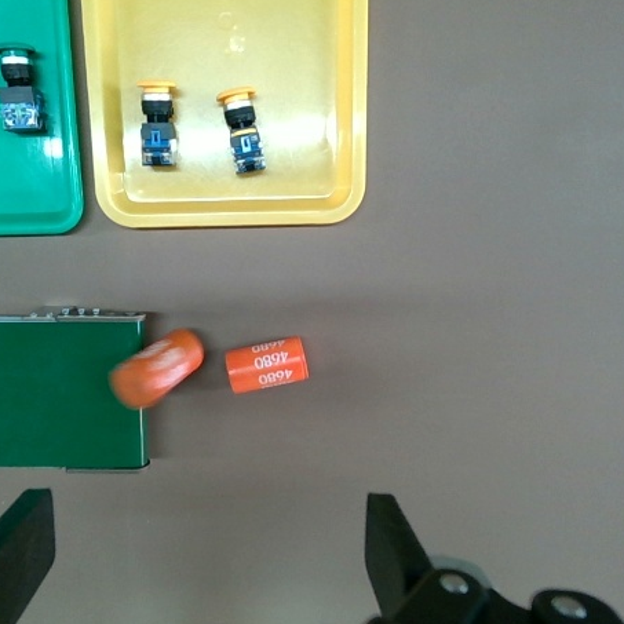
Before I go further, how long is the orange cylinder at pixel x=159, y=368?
3.9 in.
